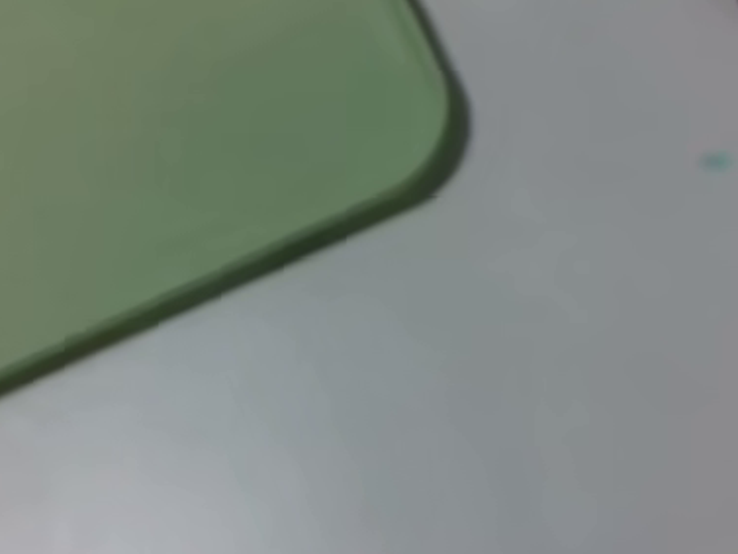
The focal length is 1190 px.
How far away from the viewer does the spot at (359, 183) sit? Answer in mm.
398
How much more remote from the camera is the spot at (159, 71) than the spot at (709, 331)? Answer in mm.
60
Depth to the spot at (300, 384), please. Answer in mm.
382
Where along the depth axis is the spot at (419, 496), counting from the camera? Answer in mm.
365
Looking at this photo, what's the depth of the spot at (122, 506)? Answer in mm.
380
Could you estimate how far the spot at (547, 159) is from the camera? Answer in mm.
392
